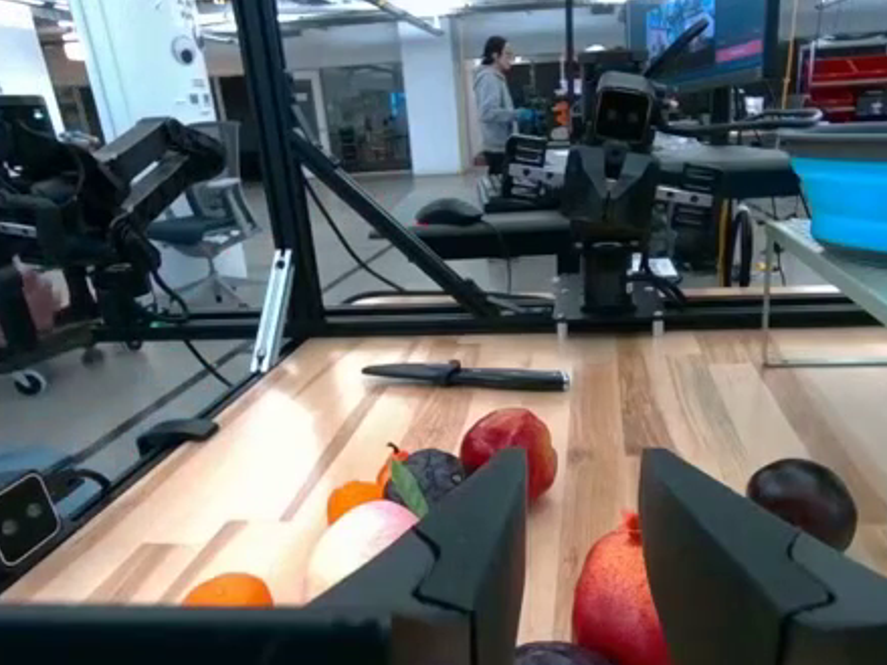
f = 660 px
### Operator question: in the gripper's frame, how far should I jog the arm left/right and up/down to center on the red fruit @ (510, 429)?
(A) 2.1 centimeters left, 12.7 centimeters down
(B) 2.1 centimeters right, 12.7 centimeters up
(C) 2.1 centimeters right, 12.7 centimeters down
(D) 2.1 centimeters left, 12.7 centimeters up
(A) 2.1 centimeters left, 12.7 centimeters down

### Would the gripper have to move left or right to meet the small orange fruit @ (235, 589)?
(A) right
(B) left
(B) left

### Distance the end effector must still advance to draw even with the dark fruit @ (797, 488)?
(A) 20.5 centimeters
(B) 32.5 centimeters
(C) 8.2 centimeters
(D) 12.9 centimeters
(A) 20.5 centimeters

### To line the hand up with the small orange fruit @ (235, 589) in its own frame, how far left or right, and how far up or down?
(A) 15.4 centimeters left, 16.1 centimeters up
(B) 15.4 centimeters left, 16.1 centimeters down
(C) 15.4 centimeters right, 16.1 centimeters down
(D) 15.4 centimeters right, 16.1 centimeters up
(B) 15.4 centimeters left, 16.1 centimeters down

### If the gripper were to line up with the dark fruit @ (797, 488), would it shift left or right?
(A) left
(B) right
(B) right

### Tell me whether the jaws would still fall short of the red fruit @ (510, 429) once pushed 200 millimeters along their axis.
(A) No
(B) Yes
(B) Yes

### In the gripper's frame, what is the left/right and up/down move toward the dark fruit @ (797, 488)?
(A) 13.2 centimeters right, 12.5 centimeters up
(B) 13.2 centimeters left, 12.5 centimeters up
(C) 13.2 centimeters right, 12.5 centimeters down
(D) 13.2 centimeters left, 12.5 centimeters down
(C) 13.2 centimeters right, 12.5 centimeters down

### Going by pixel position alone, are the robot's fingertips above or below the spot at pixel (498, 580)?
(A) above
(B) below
(A) above

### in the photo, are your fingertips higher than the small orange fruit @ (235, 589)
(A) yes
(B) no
(A) yes

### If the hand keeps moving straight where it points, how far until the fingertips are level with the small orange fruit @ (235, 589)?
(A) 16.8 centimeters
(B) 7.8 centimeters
(A) 16.8 centimeters

